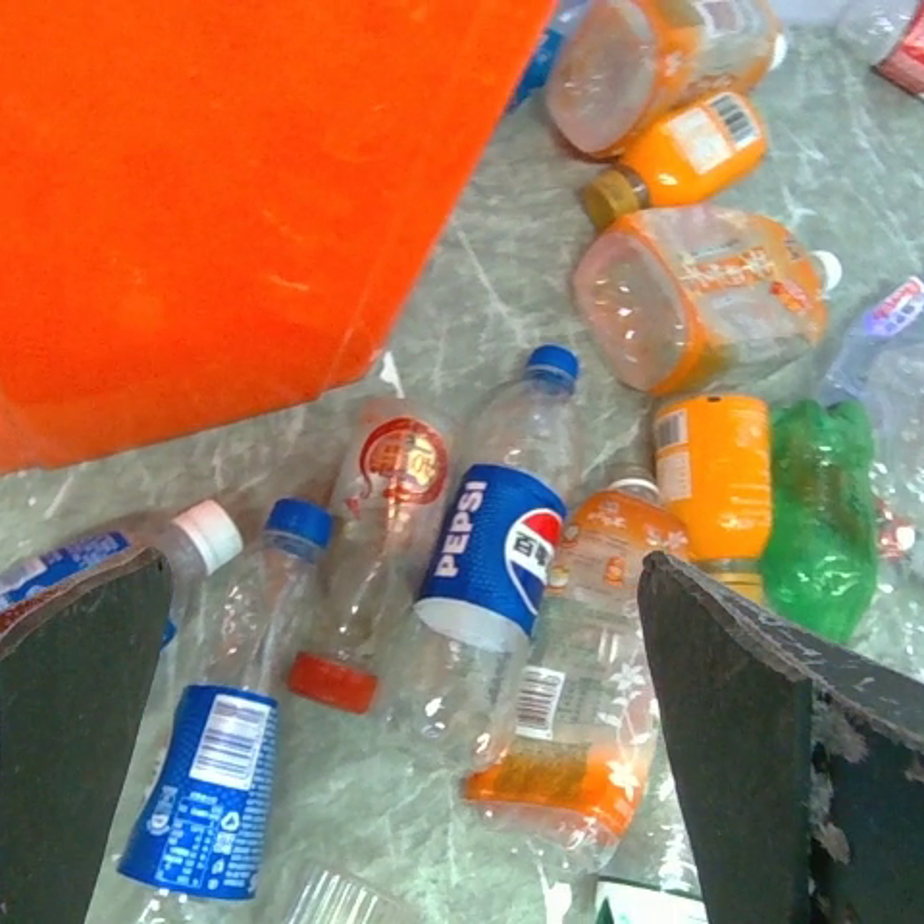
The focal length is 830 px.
Q1. After turning this image a quarter turn counterclockwise, is the green bottle at [819, 563] above or below the Pepsi bottle at [457, 653]?
A1. above

Q2. Suppose the orange bin at [87, 203] gets nudged to the right in the picture; would it end up more centred?
A2. yes

Q3. Seen from the camera, does reaching the Pepsi bottle at [457, 653] from its right put the hand between the green bottle at [819, 563] and the Pepsi bottle at [457, 653]?
A3. yes

